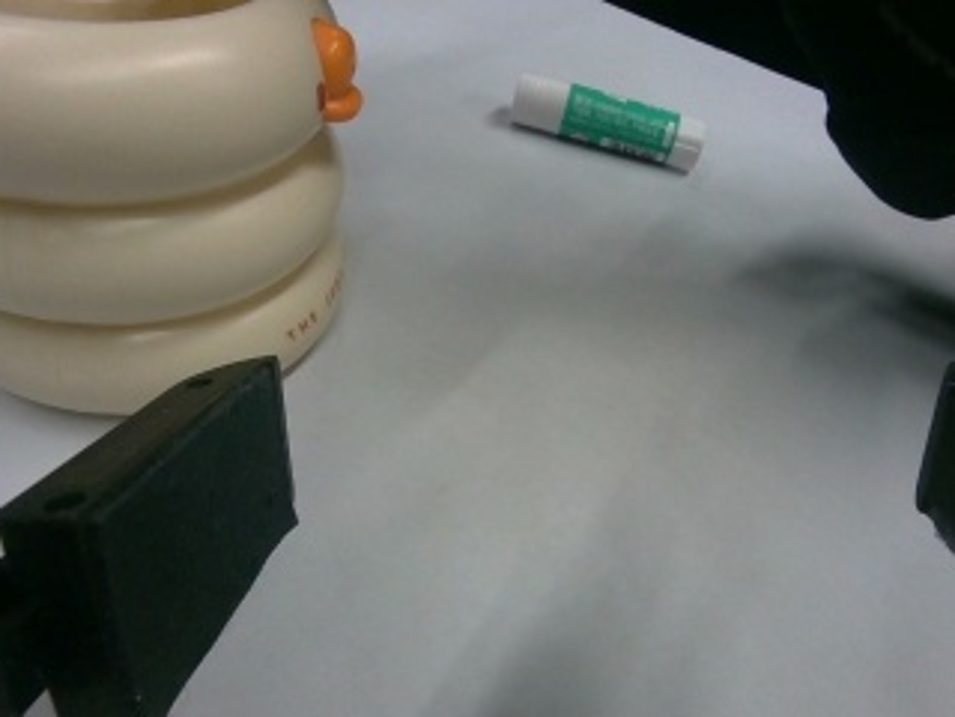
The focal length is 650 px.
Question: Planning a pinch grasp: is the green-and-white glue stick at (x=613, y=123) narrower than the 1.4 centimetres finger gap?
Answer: No.

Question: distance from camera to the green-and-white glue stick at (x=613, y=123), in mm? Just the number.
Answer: 318

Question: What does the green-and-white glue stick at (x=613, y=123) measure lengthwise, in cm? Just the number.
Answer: 9.6

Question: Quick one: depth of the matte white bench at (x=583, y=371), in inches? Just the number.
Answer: 8.7

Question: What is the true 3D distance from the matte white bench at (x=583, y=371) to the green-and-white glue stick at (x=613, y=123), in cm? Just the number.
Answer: 15.6

